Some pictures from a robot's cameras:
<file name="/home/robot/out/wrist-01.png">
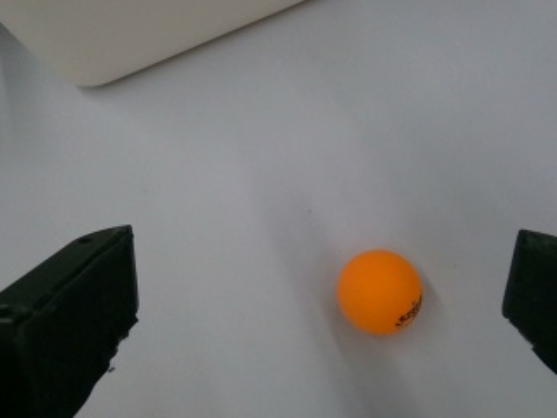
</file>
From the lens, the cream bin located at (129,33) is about 23.9 cm away.
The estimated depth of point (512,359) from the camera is 18.1 cm.
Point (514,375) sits 17.8 cm from the camera.
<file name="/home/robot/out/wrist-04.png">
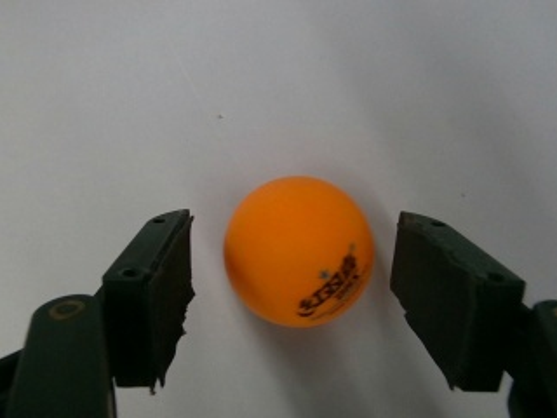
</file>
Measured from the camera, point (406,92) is 12.7 cm away.
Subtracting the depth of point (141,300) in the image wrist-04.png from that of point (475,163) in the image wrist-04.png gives 5.8 cm.
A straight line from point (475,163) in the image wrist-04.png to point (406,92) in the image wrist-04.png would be 3.1 cm long.
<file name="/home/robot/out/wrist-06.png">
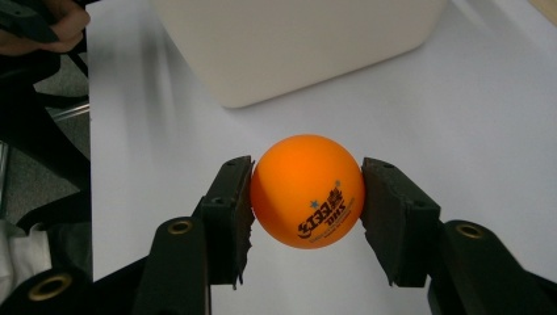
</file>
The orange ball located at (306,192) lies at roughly 8.0 cm from the camera.
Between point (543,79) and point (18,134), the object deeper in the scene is point (18,134).
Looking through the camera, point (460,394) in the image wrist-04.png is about 11.3 cm away.
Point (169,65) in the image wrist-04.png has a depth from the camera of 13.6 cm.
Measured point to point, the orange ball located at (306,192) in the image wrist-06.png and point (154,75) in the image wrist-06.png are 32.7 cm apart.
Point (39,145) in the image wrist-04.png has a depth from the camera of 13.6 cm.
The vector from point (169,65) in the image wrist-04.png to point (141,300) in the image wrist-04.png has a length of 10.1 cm.
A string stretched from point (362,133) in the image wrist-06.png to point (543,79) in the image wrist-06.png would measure 18.3 cm.
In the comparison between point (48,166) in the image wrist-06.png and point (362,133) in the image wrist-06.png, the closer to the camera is point (362,133) in the image wrist-06.png.
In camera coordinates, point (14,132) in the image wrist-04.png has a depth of 13.8 cm.
